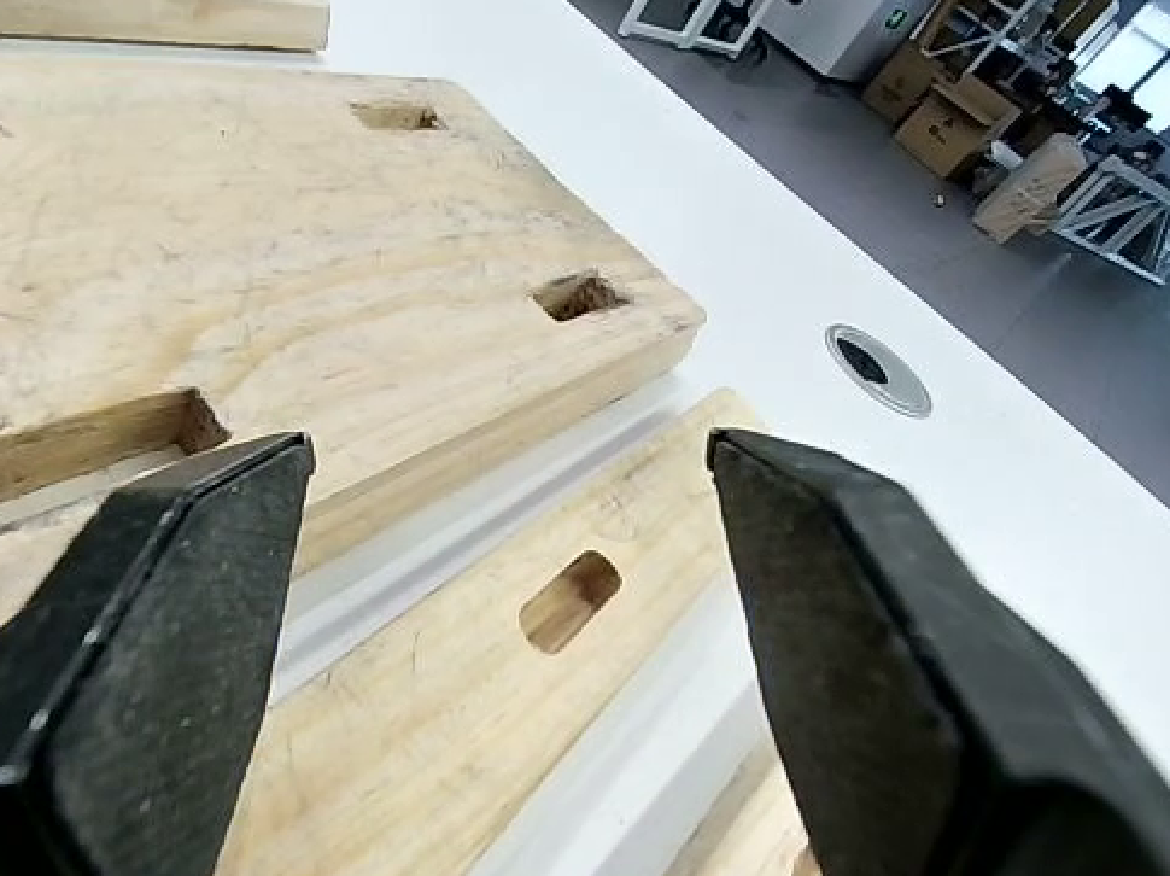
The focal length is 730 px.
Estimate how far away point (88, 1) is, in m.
0.215
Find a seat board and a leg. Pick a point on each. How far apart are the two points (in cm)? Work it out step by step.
Seat board: at (114, 266), depth ≈ 14.0 cm
Leg: at (476, 710), depth ≈ 12.2 cm
Difference across the image ≈ 10.4 cm
Depth difference = 14.0 − 12.2 = 1.8 cm
Straight-line distance = √(difference across the image² + depth difference²) = √(10.4² + 1.8²) = 10.6 cm
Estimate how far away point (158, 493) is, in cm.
7.3
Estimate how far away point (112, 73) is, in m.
0.180
